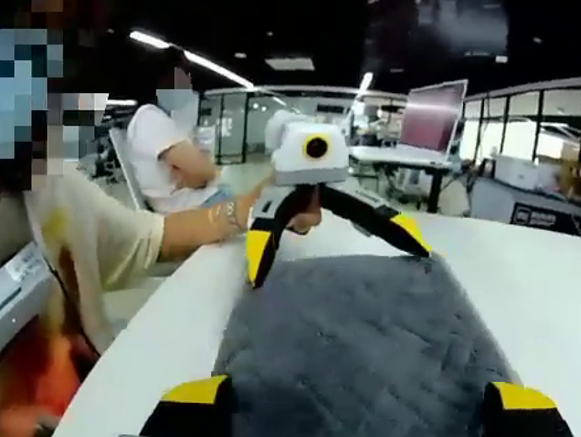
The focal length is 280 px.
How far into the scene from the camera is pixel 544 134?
2745 millimetres

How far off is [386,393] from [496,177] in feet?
8.010

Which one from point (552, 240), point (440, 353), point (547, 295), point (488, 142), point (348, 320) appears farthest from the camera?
point (488, 142)

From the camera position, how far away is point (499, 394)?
0.226 ft

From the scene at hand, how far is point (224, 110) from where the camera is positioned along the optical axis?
6.485 metres

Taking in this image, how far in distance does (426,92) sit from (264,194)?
757 millimetres

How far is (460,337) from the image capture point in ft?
0.403

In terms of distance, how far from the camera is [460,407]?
0.276 ft

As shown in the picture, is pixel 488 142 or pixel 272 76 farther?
pixel 272 76

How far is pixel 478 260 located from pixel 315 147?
0.318 metres

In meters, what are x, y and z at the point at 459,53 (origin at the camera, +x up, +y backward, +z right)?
(0.454, -0.530, 0.396)

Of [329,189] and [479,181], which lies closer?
[329,189]

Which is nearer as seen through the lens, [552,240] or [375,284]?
[375,284]

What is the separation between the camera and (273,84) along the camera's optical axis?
590.5cm

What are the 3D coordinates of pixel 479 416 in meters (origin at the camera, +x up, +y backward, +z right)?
(-0.085, -0.076, 0.078)

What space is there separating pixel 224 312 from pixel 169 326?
0.057 m

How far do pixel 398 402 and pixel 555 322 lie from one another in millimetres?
278

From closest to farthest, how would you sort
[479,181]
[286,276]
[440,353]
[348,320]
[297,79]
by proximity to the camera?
[440,353] → [348,320] → [286,276] → [479,181] → [297,79]

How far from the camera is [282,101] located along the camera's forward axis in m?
6.170

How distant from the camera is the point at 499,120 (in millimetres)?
3973

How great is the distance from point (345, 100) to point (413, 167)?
19.395 ft

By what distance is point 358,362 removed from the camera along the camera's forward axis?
0.123 metres

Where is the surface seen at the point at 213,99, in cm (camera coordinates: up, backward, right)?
(302.0, -641.8, -206.8)
